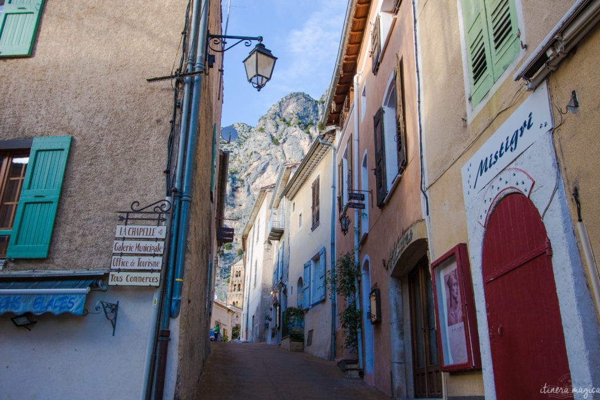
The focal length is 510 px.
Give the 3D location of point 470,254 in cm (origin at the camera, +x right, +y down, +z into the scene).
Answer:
(178, 57, 535)

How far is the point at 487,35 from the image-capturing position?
16.9 ft

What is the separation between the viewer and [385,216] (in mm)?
9001

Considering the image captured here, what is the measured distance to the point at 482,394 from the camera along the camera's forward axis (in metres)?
4.98

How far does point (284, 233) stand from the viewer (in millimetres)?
24267

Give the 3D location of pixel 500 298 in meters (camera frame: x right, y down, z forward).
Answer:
(1.81, 0.89, 4.62)

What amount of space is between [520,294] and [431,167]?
103 inches

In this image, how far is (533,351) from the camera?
399cm

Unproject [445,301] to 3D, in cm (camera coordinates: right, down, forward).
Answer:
(169, 118, 594)

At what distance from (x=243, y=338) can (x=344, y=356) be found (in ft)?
88.4

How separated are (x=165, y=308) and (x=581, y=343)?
4275mm

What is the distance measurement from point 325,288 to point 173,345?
9.94m

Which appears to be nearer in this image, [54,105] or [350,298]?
[54,105]

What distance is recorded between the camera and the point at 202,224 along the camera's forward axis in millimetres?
8296

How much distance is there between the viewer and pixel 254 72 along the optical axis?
716 cm

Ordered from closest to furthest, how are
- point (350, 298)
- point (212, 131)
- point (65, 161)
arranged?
point (65, 161) < point (212, 131) < point (350, 298)

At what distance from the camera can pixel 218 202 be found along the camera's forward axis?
17092mm

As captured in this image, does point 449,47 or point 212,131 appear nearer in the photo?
point 449,47

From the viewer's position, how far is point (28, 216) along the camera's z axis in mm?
6483

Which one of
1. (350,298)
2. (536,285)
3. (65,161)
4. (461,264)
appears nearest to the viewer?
(536,285)

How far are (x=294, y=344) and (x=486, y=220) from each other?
45.8ft

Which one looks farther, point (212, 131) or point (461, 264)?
point (212, 131)

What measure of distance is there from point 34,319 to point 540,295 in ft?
17.8
